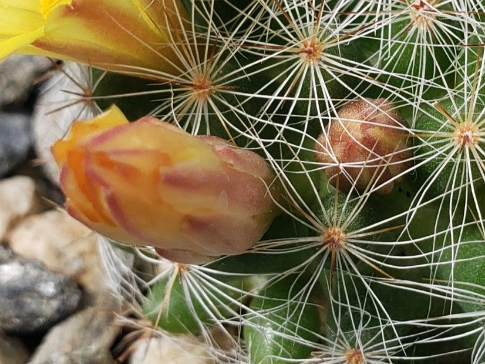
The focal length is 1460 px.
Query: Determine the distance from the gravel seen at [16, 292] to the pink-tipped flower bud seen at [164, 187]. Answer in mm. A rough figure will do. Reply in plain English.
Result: The gravel seen at [16, 292] and the pink-tipped flower bud seen at [164, 187] sit about 40 mm from each other.
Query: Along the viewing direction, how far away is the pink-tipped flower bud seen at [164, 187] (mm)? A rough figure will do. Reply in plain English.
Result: From where the picture was taken, the pink-tipped flower bud seen at [164, 187] is about 93 mm away.
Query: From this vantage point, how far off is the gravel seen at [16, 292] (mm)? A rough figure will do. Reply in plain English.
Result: The gravel seen at [16, 292] lies at roughly 126 mm from the camera.
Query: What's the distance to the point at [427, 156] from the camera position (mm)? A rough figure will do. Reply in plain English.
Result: Judging by eye, the point at [427, 156] is 107 mm from the camera.
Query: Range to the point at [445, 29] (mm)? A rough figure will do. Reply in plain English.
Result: Measured from the camera, the point at [445, 29] is 108 mm away.
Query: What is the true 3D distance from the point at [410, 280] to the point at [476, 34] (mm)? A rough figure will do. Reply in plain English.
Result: The point at [410, 280] and the point at [476, 34] are 19 mm apart.
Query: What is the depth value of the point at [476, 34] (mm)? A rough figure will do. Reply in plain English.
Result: From where the picture was taken, the point at [476, 34] is about 108 mm away.
